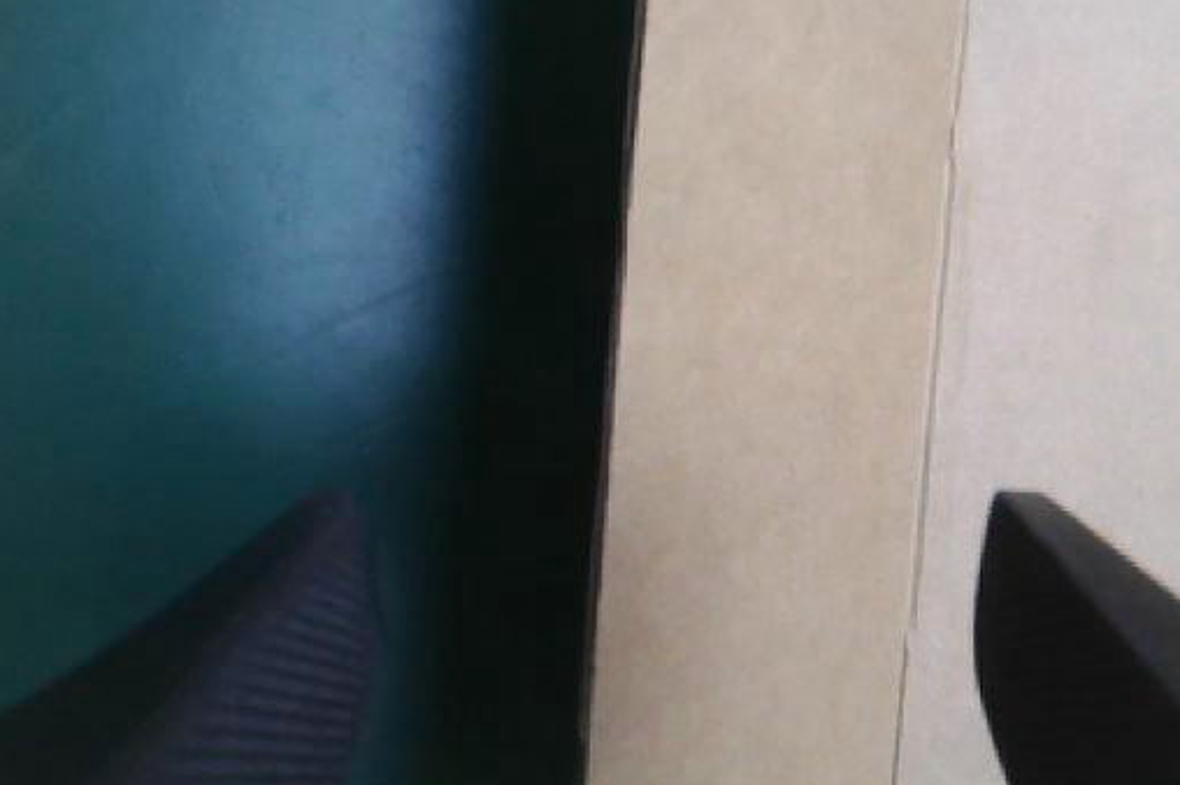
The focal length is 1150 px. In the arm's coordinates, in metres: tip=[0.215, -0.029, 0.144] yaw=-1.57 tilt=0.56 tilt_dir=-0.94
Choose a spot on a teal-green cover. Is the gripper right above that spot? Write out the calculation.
Teal-green cover: at (221, 191)
Going straight down, the gripper lands at: (464, 446)
Offset right in the image ≈ -0.036 m
Offset up in the image ≈ 0.044 m
Image right, in the arm's axes = (cos(yaw), sin(yaw)) = (cos(-1.57), sin(-1.57)) = (0.001, -1.000)
Image up, in the arm's axes = (-sin(yaw), cos(yaw)) = (1.000, 0.001)
Move = offset right · image right + offset up · image up = -0.036 · (0.001, -1.000) + 0.044 · (1.000, 0.001) = (0.044, 0.036) m
Goal = tip + move = (0.215, -0.029) + (0.044, 0.036) = (0.259, 0.007) m
Length of the move = √(0.044² + 0.036²) = 0.057 m
Lined up (within 0.02 m)? 0.057 ≥ 0.02, so no
